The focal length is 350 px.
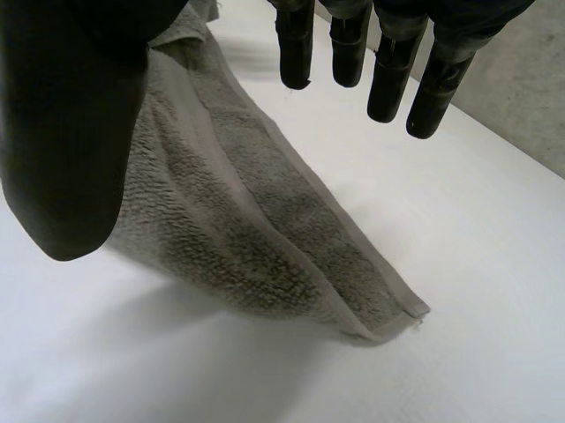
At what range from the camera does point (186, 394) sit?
14.0 cm

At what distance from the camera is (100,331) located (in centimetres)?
14.6

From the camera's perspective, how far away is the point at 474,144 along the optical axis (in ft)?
1.709

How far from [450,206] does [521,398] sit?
184 mm

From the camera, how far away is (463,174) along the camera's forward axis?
1.372 ft

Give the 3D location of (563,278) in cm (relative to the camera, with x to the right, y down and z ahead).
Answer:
(25.5, 6.3, 30.9)

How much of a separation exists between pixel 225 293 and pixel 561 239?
15.33 inches

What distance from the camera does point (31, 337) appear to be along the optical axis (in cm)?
13.6

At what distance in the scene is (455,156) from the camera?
45.5 cm

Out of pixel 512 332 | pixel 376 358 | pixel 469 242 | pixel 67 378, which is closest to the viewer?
pixel 67 378

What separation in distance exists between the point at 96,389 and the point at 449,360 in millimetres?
181

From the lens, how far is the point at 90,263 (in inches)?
6.46

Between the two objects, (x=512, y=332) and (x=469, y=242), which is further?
(x=469, y=242)

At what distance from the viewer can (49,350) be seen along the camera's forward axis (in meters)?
0.135

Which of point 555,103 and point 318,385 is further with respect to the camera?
point 555,103

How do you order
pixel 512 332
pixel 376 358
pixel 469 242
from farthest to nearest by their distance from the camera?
pixel 469 242 > pixel 512 332 > pixel 376 358

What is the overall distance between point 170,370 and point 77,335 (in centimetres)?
4.1

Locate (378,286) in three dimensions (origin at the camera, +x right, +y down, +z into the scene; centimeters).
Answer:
(6.3, 5.0, 22.0)

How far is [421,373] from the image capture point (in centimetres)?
18.4

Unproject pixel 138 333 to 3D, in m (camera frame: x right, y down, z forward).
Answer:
(-0.061, 0.054, 0.150)

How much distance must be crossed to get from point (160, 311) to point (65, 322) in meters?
0.038

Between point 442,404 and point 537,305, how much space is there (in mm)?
150
